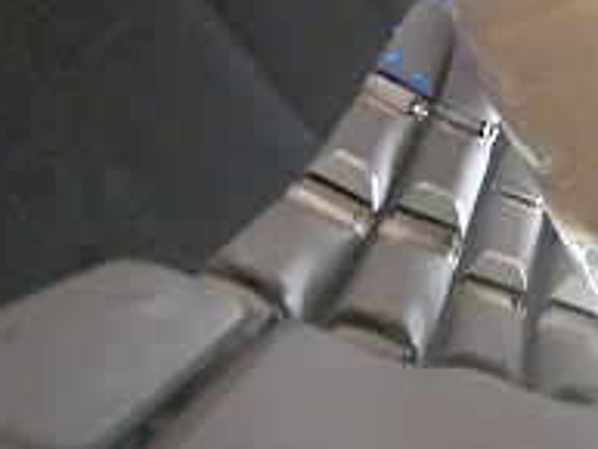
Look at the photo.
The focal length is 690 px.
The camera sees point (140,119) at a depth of 52.0 cm.
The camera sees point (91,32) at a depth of 50.4 cm.
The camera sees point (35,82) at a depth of 51.5 cm.
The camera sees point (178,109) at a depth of 51.7 cm.
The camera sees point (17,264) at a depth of 55.3 cm.
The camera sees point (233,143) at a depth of 52.2 cm.
